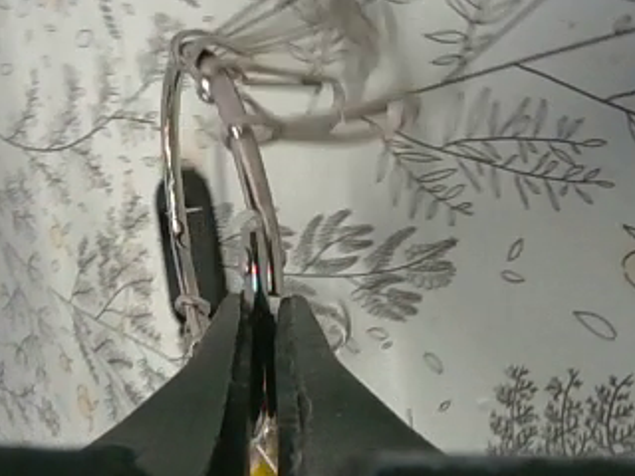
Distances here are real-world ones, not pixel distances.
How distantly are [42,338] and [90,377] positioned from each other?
4.1 cm

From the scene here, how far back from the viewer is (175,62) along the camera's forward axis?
21.1cm

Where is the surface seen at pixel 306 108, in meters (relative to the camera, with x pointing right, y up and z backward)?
(-0.003, 0.031, -0.183)

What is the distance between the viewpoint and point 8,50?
0.964 feet

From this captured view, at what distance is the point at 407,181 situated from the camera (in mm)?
166

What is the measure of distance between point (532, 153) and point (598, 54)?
0.021 meters

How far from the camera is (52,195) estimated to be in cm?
29.1

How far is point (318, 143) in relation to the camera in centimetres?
18.3

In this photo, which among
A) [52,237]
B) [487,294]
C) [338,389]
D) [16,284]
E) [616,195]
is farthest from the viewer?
[16,284]

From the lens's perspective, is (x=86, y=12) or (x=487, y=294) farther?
(x=86, y=12)

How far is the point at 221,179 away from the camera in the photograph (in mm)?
212

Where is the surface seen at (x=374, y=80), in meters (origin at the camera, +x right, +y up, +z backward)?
(0.012, 0.034, -0.167)

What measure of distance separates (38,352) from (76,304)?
5.3 cm

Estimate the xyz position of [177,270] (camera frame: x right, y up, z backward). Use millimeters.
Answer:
(-41, -9, -226)

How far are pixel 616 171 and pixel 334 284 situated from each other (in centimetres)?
7.5

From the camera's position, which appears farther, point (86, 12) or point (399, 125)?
point (86, 12)

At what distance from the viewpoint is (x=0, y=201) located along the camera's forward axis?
32.8 cm

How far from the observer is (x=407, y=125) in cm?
16.3

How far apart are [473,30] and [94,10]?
5.62 inches

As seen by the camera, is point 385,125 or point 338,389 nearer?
point 338,389

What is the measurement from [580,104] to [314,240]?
7.6 cm

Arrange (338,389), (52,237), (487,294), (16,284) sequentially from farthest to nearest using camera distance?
(16,284) → (52,237) → (487,294) → (338,389)

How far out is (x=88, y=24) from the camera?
9.72 inches
